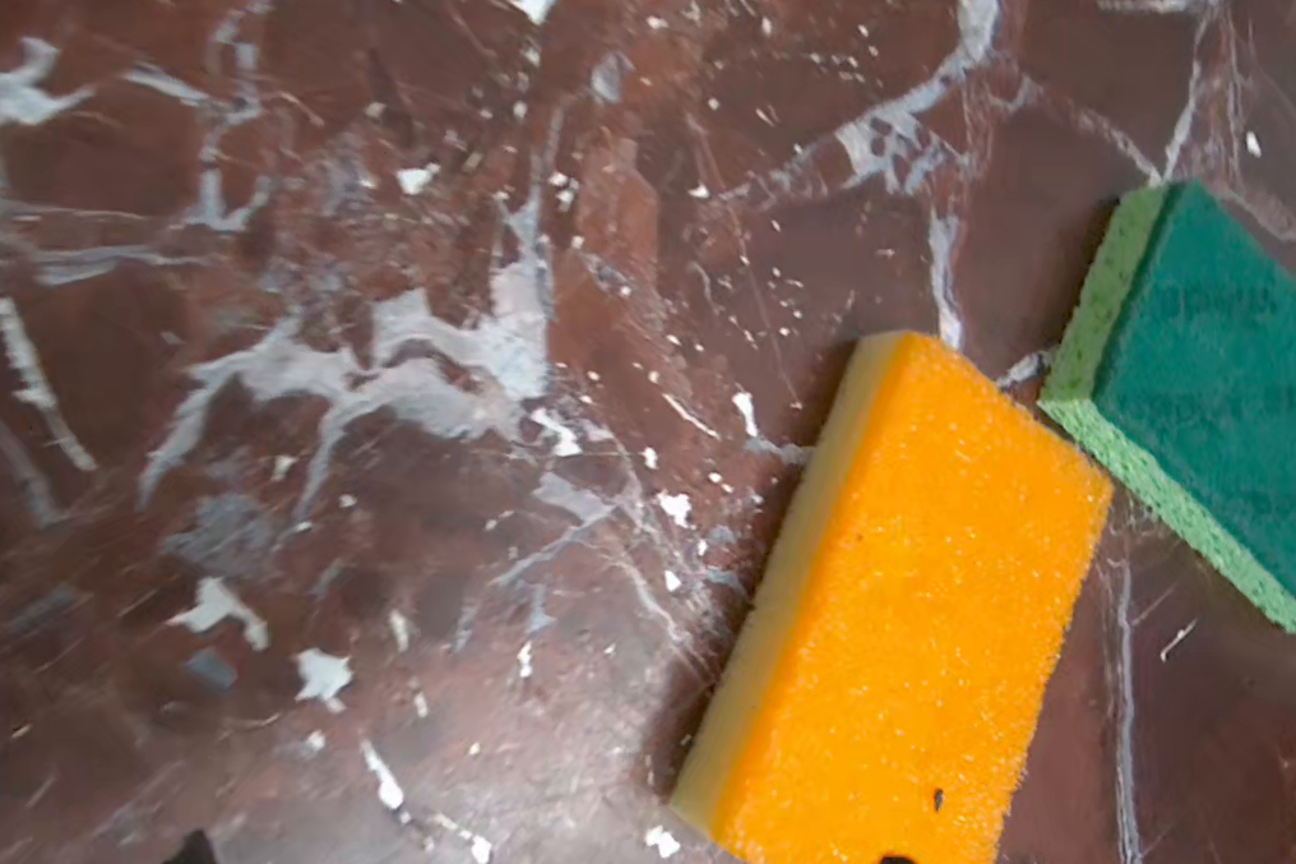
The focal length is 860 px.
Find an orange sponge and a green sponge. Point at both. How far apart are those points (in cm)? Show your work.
Orange sponge: at (869, 722), depth ~ 18.3 cm
Green sponge: at (1209, 387), depth ~ 22.9 cm
Gap across the image ~ 12.8 cm
Depth gap = 22.9 - 18.3 = 4.6 cm
Distance = sqrt(gap across the image**2 + depth gap**2) = sqrt(12.8**2 + 4.6**2) = 13.6 cm
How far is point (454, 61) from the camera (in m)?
0.18
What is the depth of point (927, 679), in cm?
18.9
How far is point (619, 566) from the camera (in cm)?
18.9
